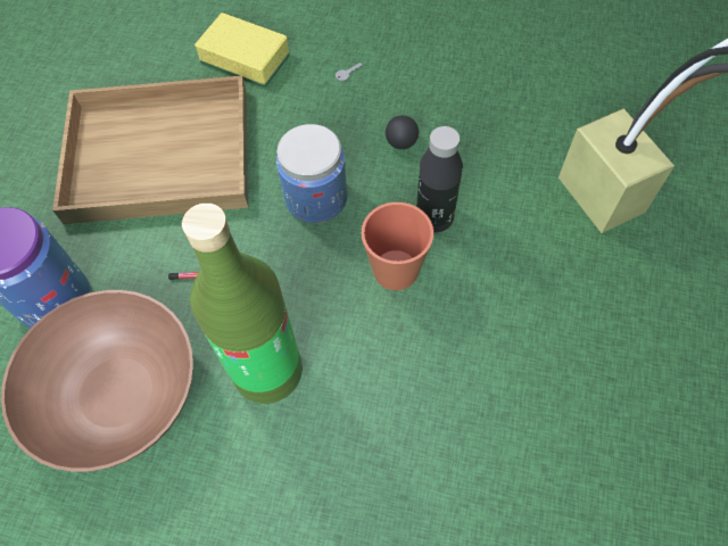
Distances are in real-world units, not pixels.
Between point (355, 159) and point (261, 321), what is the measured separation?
36.8 cm

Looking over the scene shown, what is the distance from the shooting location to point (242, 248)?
2.676ft

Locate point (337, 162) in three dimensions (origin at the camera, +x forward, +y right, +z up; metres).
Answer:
(0.754, -0.029, 0.122)

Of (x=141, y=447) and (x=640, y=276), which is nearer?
(x=141, y=447)

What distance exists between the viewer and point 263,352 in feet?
1.991

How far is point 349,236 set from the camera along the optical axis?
82.0 centimetres

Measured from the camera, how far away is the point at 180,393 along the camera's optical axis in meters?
0.708

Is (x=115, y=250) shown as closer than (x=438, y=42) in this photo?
Yes

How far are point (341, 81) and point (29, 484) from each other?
2.015 ft

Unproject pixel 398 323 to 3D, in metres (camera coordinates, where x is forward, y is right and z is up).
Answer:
(0.766, 0.039, -0.056)

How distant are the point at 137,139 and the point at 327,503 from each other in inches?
20.61

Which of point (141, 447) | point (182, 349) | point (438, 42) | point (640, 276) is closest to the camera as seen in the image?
point (141, 447)

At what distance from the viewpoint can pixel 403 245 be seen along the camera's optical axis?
79.4 centimetres

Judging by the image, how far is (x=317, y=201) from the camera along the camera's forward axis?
0.785m

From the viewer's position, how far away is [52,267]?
699 millimetres

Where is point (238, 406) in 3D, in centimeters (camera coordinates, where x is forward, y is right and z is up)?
(72.5, -13.3, -14.1)

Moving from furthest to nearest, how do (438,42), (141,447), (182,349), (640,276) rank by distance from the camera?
(438,42)
(640,276)
(182,349)
(141,447)

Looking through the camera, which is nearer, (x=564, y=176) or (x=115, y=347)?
(x=115, y=347)

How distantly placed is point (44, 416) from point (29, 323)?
0.109 meters

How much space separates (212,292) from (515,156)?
1.591 feet

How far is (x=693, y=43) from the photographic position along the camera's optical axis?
953 millimetres

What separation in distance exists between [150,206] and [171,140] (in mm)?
116

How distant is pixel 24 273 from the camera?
2.203 ft
